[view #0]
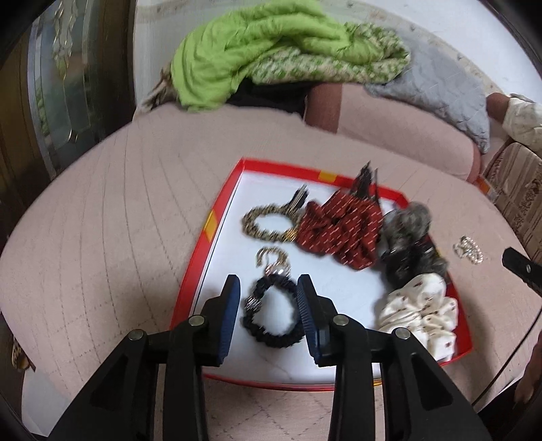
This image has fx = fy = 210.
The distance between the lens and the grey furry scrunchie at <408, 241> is 7 in.
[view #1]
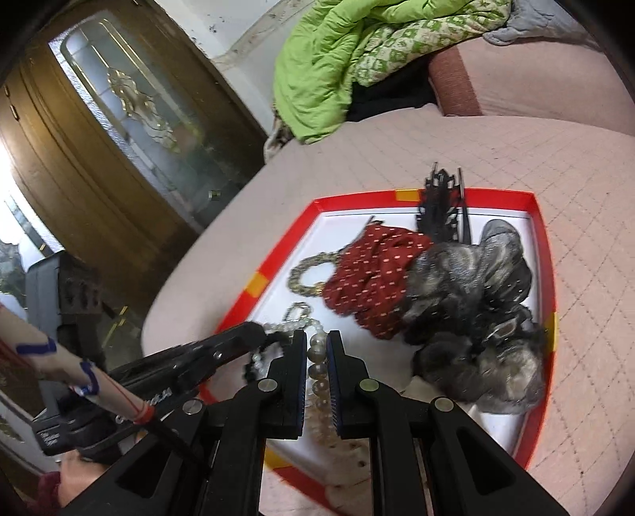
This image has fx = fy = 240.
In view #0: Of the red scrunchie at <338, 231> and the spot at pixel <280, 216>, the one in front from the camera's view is the red scrunchie at <338, 231>.
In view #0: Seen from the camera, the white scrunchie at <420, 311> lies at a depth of 6 in.
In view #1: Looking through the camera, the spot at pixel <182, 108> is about 30 in away.
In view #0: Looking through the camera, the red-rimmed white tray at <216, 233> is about 8 in away.
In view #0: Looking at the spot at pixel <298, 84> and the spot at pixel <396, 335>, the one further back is the spot at pixel <298, 84>.
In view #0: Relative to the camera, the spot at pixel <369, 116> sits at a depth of 21 in.
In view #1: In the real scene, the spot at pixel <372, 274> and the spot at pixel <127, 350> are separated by 41 in, point to point.
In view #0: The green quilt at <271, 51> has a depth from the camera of 20 in.
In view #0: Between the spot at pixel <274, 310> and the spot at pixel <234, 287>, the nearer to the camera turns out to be the spot at pixel <234, 287>.
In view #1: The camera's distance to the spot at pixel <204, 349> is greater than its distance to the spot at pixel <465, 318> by 1 in.
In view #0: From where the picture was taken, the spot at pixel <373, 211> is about 7 in away.
